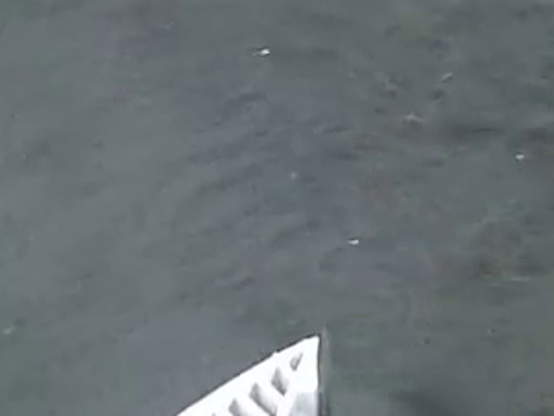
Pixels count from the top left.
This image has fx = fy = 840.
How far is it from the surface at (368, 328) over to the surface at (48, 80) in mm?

around 77 millimeters

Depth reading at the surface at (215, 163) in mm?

around 154 millimeters

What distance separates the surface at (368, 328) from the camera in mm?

around 143 millimeters

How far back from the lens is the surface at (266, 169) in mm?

around 152 millimeters

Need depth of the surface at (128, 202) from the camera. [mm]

around 157 millimeters

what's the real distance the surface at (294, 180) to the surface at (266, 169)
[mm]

around 6 millimeters

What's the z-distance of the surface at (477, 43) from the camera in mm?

around 146 millimeters

